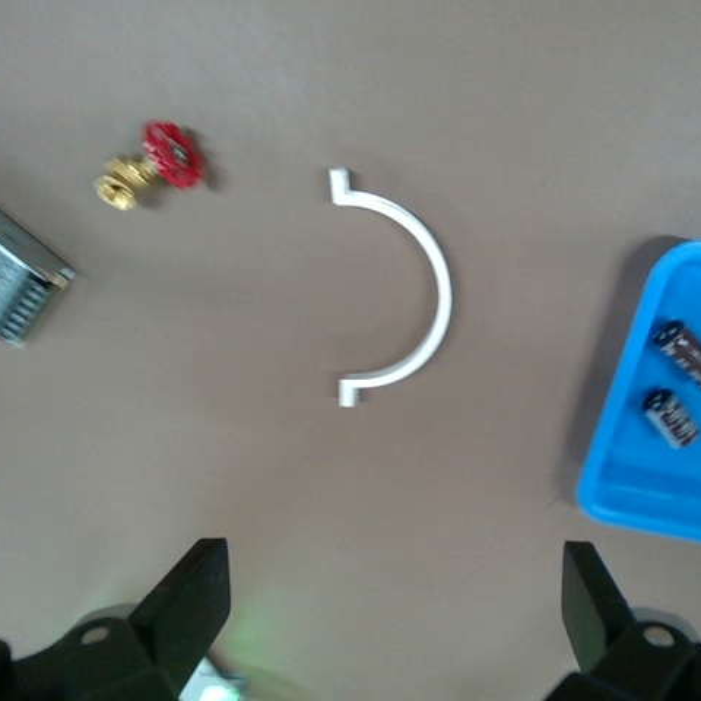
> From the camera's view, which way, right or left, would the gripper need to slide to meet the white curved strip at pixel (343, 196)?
Left
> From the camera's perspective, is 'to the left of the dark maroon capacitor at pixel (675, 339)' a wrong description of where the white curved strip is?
No
